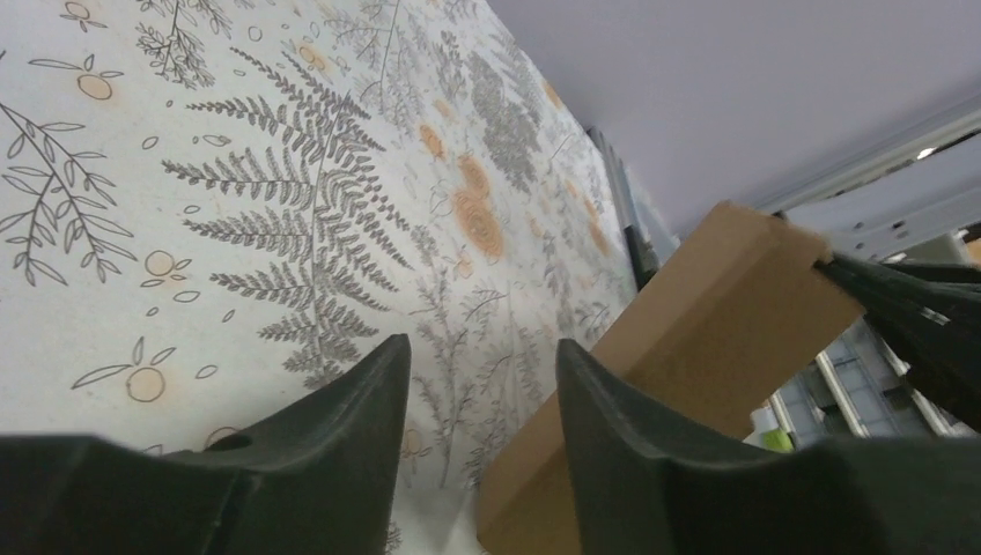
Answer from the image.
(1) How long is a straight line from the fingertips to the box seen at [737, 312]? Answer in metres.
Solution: 0.072 m
